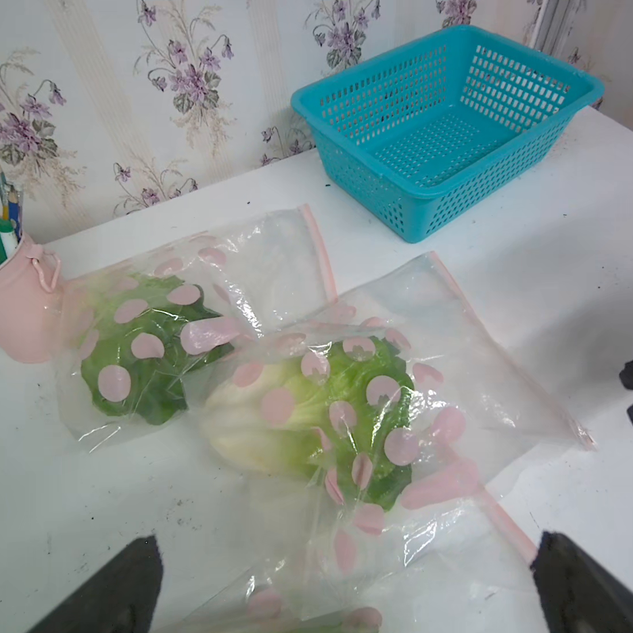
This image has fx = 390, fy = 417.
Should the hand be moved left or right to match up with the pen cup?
Left
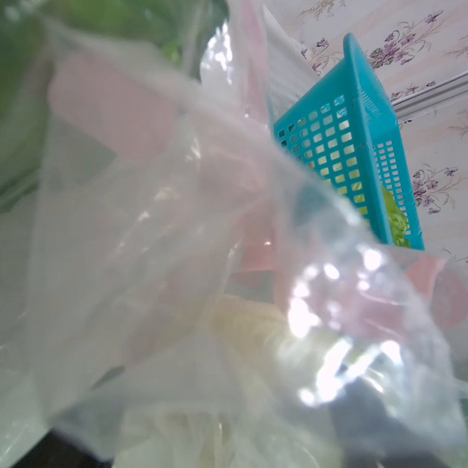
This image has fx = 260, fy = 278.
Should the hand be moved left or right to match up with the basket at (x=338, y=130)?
Right
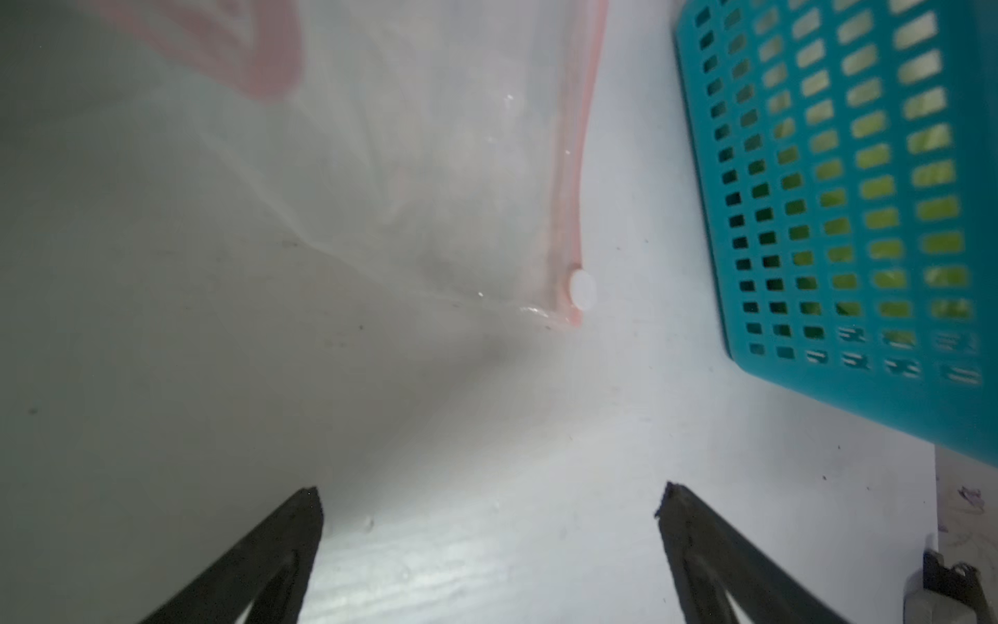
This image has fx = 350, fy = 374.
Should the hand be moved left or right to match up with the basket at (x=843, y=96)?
Right
